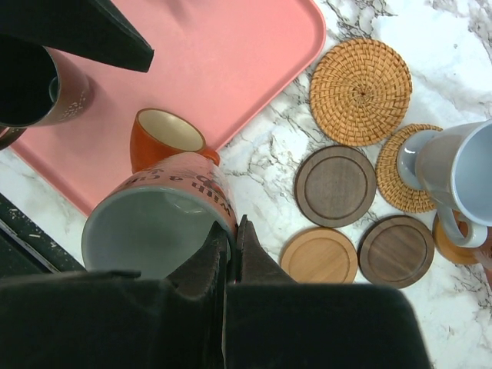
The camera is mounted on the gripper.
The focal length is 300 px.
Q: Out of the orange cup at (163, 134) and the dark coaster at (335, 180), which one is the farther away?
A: It would be the dark coaster.
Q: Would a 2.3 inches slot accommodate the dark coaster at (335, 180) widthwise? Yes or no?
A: no
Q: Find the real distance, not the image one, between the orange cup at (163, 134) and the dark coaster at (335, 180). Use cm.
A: Roughly 18.1 centimetres in a straight line.
